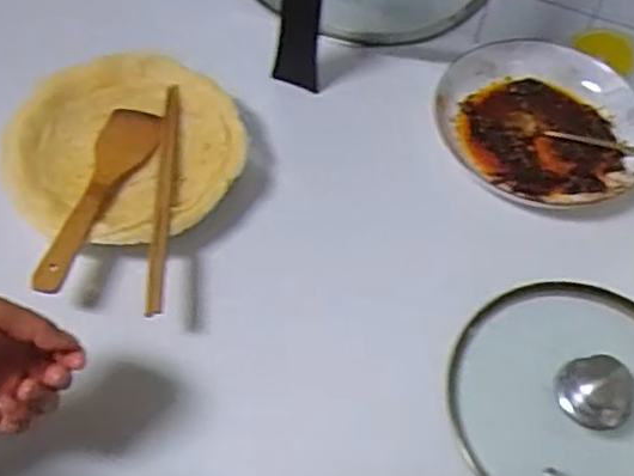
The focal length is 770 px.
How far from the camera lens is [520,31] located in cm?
74.3

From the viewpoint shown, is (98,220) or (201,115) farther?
(201,115)

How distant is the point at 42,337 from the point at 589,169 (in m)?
0.49

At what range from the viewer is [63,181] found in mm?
633

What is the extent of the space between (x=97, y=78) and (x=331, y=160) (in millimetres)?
218

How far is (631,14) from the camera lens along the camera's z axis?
0.71 meters

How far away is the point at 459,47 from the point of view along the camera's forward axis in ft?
2.46

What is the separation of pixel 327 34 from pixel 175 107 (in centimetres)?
19.0

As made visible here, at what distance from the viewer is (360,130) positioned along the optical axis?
28.08 inches

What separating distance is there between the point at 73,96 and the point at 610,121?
19.50 inches

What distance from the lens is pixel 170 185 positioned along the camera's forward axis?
0.61 meters

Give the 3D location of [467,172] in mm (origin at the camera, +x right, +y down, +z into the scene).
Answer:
(133, -58, 682)

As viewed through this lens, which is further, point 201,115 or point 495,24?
point 495,24

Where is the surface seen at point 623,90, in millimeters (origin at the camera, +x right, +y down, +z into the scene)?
(288, -139, 722)

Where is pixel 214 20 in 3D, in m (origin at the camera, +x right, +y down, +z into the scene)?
(-0.108, -0.230, 0.817)

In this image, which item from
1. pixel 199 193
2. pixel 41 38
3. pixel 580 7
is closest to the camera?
pixel 199 193

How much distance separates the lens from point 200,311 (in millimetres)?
620

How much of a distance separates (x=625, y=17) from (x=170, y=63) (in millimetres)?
419

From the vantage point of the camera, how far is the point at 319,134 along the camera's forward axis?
2.412 feet

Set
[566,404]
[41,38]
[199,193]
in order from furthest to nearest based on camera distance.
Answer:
[41,38], [199,193], [566,404]

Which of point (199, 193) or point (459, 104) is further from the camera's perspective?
point (459, 104)

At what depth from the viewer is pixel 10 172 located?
0.62 meters

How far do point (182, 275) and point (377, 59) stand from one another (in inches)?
11.83
